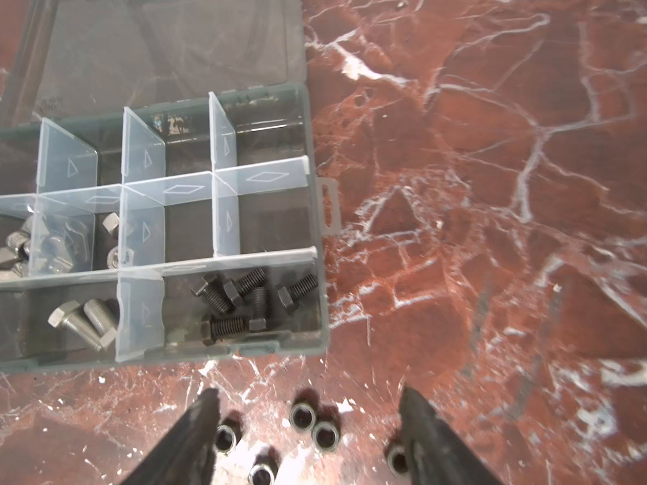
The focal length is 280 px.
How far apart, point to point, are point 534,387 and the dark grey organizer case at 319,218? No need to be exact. ~209 millimeters
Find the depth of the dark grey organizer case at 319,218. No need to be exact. ~208 millimeters
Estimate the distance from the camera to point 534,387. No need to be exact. ~226 millimeters
